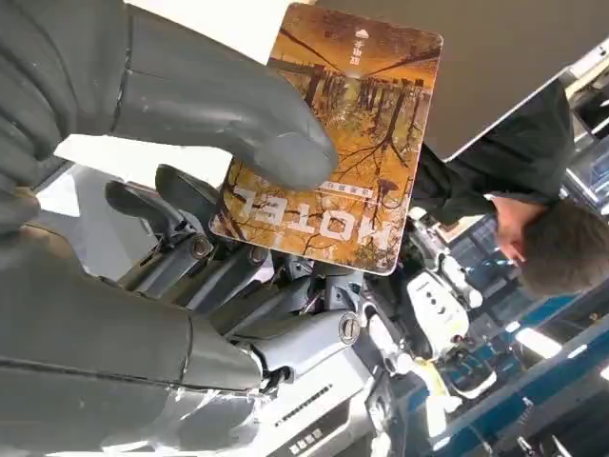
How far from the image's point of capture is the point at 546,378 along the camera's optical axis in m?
3.553

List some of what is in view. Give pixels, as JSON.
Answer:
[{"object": "card", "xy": [339, 134]}]

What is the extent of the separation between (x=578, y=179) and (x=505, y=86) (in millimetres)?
5614

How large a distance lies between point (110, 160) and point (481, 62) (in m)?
0.404

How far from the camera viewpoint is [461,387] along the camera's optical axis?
197.1 centimetres

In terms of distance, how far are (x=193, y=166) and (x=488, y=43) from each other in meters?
0.402

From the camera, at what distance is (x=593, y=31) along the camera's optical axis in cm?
32.9

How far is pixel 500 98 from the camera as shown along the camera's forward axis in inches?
13.63

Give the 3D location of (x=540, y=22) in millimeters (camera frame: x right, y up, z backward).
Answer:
(206, 181, -349)

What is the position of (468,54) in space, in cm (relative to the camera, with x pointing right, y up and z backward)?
(15.0, 15.9, -36.9)

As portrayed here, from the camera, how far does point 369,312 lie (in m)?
1.999

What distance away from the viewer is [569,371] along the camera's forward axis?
138.86 inches

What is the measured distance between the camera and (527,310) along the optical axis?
4.579 metres

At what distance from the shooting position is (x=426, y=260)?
2.196m

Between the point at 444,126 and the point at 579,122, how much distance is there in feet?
9.994
